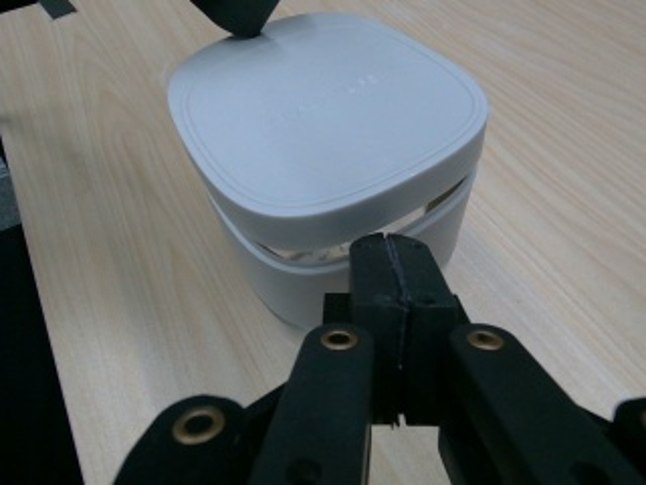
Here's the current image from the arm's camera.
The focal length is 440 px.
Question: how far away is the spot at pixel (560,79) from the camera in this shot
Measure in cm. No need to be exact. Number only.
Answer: 29

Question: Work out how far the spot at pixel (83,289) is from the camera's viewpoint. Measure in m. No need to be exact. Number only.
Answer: 0.23

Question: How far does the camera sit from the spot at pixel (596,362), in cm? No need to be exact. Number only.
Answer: 19

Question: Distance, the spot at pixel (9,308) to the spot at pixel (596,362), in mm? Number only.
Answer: 355

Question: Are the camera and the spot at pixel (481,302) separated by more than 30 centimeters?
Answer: No.

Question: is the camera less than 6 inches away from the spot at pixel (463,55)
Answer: No.

